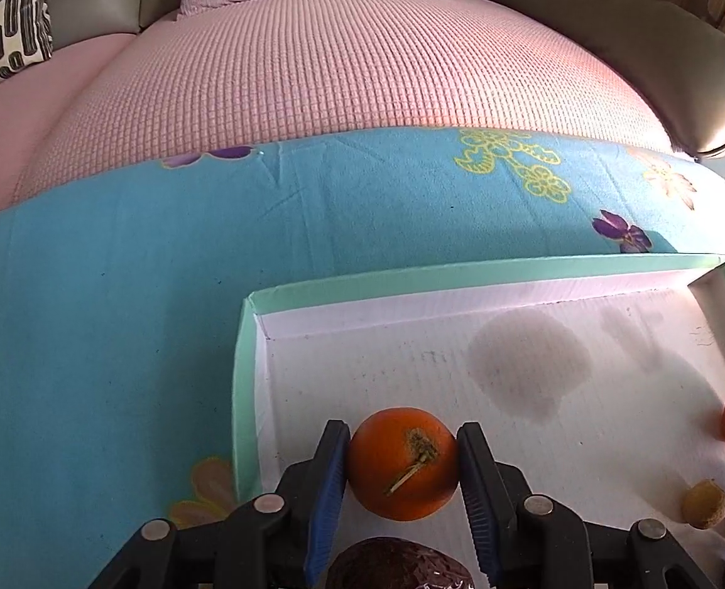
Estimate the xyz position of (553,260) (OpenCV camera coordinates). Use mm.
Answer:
(79, -16, 146)

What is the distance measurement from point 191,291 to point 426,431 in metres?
0.120

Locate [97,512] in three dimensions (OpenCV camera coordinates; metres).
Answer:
(-0.108, 0.081, 0.108)

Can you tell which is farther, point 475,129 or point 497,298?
point 475,129

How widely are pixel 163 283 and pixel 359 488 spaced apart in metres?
0.127

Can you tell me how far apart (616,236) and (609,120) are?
0.219 m

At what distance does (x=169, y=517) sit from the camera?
0.369 ft

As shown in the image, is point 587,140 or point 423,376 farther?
point 587,140

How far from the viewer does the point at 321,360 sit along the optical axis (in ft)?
0.480

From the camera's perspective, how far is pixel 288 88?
26.9 centimetres

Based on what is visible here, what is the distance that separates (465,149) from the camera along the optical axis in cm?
22.9

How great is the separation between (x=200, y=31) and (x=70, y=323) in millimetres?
380

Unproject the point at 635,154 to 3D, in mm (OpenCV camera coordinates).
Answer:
(240, -134, 267)

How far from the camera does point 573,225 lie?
201 millimetres

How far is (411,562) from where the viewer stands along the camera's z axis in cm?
8.7

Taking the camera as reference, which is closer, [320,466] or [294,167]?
[320,466]

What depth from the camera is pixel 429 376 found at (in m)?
0.145

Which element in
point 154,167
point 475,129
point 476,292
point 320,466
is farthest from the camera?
point 475,129

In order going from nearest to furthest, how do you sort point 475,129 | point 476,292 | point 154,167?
point 476,292 → point 154,167 → point 475,129

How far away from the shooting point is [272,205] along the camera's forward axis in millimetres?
191

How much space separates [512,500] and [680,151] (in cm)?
52.1

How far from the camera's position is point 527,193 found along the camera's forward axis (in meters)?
0.212

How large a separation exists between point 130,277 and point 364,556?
15.8 cm
